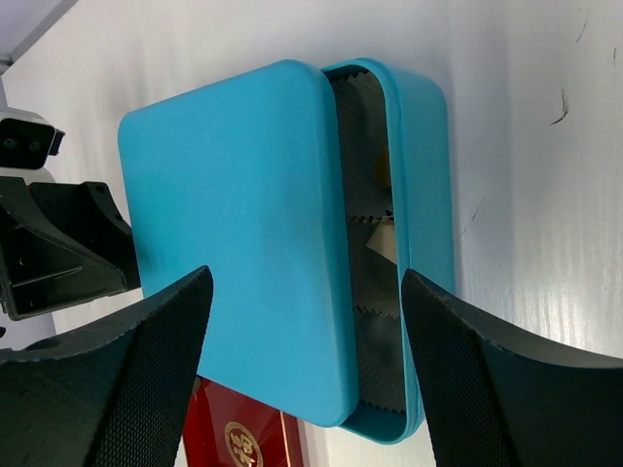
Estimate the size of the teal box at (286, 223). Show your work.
Actual size ~ 18.3 cm
Edges: (279, 63), (296, 415)
Size in pixels = sqrt((296 - 279)**2 + (415 - 63)**2) = 352 px
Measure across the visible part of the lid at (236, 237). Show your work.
Actual size ~ 18.1 cm
Edges: (223, 82), (251, 396)
Size in pixels = sqrt((251 - 223)**2 + (396 - 82)**2) = 315 px
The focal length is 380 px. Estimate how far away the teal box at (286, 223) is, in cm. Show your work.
Depth = focal length * actual size / size in pixels = 380 * 18.3 / 352 = 19.8 cm
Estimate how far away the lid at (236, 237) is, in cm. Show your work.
Depth = focal length * actual size / size in pixels = 380 * 18.1 / 315 = 21.8 cm
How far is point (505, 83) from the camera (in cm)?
17.7
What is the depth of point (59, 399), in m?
0.059
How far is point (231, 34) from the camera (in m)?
0.284
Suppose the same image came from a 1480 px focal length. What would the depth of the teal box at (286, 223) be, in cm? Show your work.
Depth = focal length * actual size / size in pixels = 1480 * 18.3 / 352 = 76.9 cm
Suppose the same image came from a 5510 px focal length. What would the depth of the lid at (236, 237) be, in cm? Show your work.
Depth = focal length * actual size / size in pixels = 5510 * 18.1 / 315 = 316.6 cm
